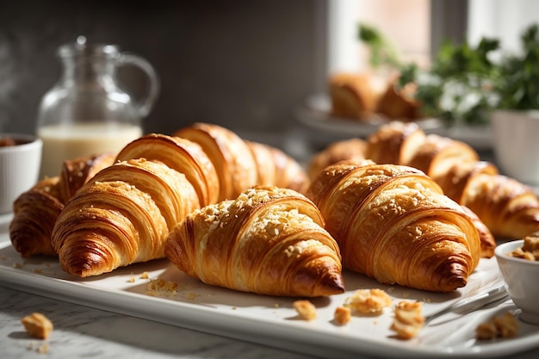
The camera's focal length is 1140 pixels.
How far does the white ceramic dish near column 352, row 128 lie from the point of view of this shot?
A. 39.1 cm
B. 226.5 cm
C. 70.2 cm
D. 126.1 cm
D.
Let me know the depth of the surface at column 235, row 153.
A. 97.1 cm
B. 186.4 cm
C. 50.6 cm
A.
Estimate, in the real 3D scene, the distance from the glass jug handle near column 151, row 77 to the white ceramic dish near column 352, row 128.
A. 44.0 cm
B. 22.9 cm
B.
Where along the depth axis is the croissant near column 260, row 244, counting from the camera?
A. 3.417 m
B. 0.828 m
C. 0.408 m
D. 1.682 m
B.
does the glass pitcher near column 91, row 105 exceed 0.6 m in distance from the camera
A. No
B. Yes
B.
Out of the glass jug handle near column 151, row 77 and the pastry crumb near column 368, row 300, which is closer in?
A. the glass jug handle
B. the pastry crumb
B.
